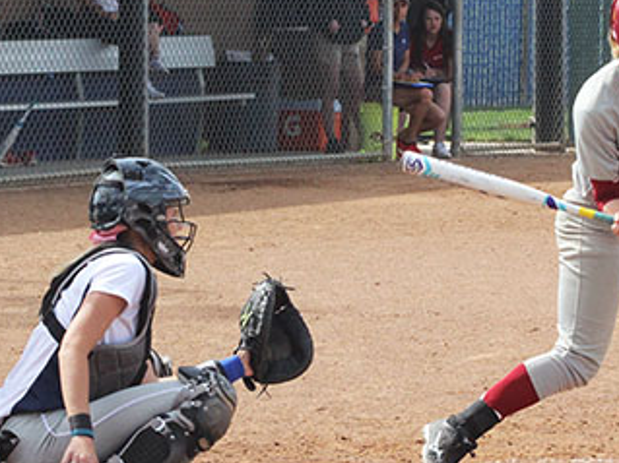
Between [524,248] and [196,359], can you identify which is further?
[524,248]

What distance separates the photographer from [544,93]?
17.9 m

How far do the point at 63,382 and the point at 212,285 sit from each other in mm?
5207

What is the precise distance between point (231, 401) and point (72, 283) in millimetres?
630

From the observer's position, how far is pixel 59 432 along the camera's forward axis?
5261 millimetres

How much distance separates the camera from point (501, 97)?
23.1 metres

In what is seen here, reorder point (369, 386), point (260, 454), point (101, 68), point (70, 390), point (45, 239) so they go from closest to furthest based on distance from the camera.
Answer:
point (70, 390), point (260, 454), point (369, 386), point (45, 239), point (101, 68)

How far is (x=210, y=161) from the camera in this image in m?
15.7

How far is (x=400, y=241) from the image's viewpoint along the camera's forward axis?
1214cm

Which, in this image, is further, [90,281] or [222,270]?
[222,270]

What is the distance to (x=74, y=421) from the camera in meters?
5.06

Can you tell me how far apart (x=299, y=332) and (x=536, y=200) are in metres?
1.01

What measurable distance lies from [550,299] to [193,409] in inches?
193

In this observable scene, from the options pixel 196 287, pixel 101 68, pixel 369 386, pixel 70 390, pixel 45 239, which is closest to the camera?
pixel 70 390

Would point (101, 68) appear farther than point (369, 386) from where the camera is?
Yes

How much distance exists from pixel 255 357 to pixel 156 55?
11.2 m

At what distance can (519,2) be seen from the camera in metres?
22.4

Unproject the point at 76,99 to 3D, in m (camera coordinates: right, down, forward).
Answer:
(-2.16, -1.22, 16.48)

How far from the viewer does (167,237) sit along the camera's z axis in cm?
532

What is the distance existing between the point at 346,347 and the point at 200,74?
29.6ft

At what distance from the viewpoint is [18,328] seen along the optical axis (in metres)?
8.99

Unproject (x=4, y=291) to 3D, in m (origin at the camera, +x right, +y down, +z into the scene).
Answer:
(-1.72, 0.34, 10.08)

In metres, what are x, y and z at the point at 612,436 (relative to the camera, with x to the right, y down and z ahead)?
(1.16, 0.79, 6.93)
